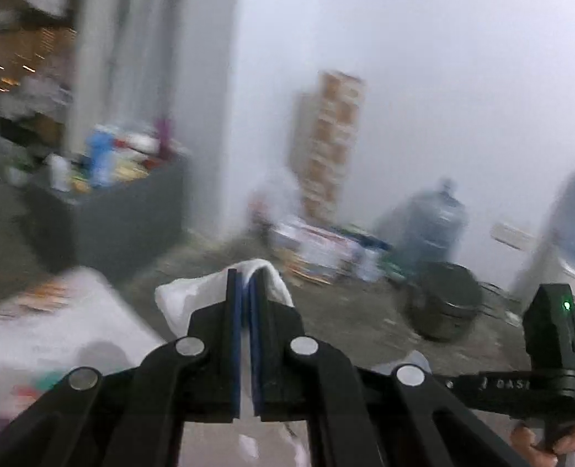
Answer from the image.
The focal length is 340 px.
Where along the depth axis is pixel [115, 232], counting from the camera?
100.8 cm
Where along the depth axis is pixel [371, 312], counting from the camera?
127.3 cm
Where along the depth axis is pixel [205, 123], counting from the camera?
128.3 cm
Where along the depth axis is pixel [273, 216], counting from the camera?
156.6 cm
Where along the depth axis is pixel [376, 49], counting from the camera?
136.1 cm
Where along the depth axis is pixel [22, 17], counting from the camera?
125.4 cm
